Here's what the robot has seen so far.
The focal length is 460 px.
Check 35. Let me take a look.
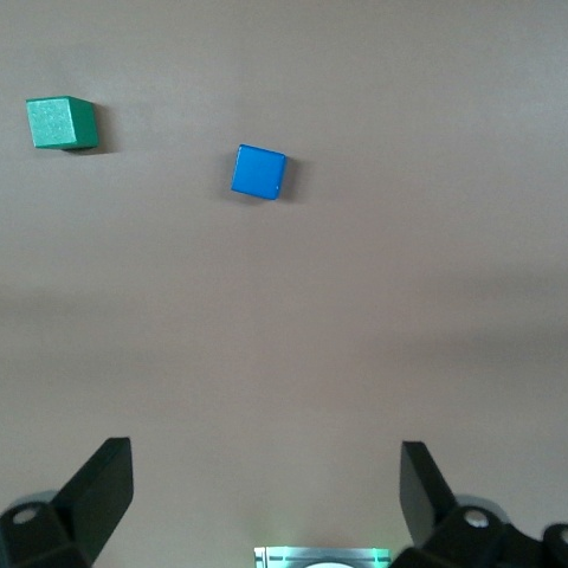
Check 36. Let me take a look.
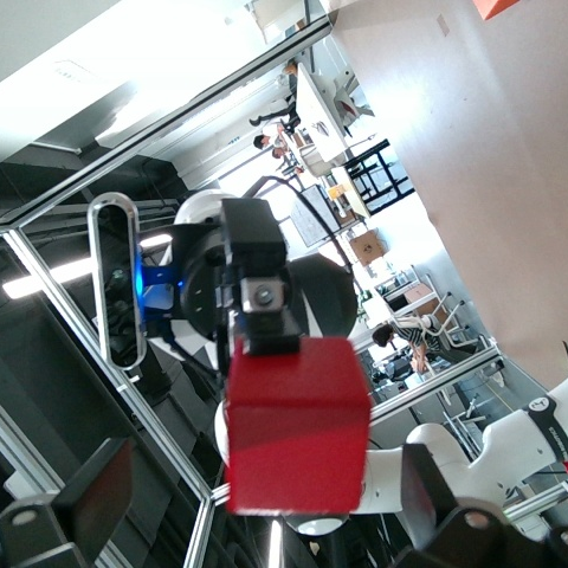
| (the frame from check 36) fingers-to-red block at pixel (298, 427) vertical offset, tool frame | Up by 0.7 inches. |
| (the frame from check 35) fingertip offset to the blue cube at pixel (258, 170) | Left by 1.2 inches, up by 5.6 inches, forward by 13.5 inches. |
